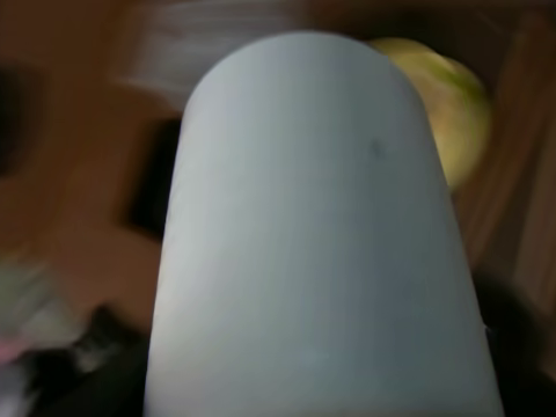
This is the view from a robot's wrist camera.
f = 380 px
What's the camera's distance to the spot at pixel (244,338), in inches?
The spot at pixel (244,338) sits about 2.4 inches away.

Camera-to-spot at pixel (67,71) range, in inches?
It's about 24.3 inches away.

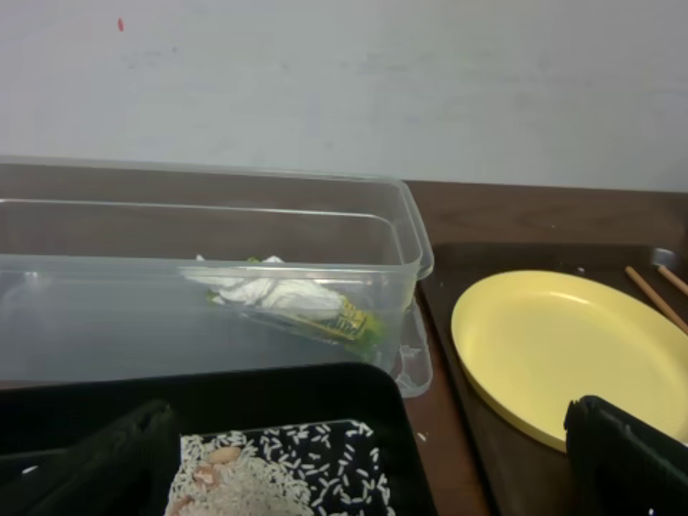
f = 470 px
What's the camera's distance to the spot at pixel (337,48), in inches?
The spot at pixel (337,48) sits about 20.5 inches away.

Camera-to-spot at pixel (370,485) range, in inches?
It's about 9.8 inches away.

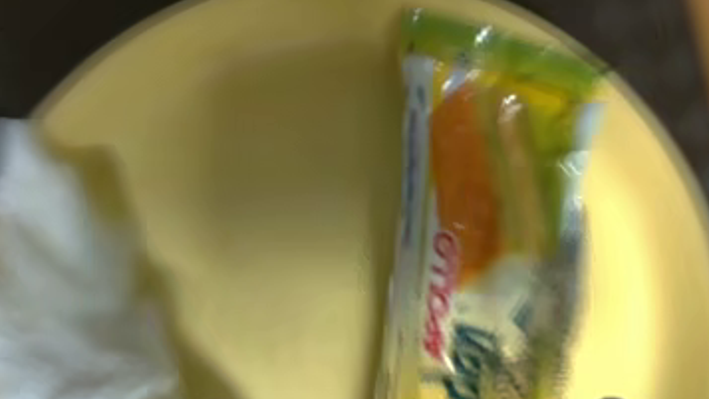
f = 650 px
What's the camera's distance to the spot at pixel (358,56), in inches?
The spot at pixel (358,56) sits about 6.6 inches away.

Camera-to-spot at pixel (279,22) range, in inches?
It's about 6.4 inches away.

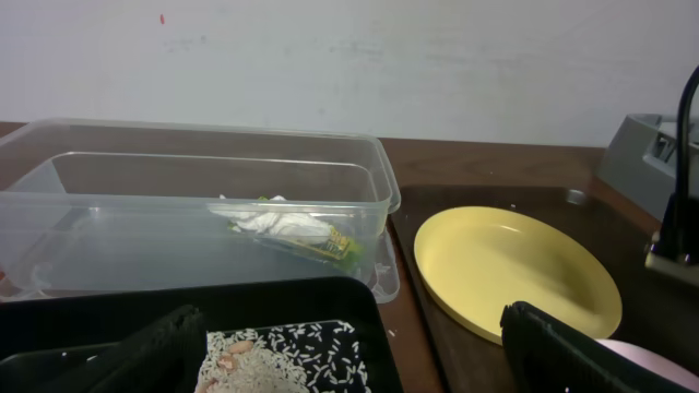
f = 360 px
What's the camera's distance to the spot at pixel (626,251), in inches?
The spot at pixel (626,251) sits about 15.5 inches away.

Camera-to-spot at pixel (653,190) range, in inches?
It's about 18.5 inches away.

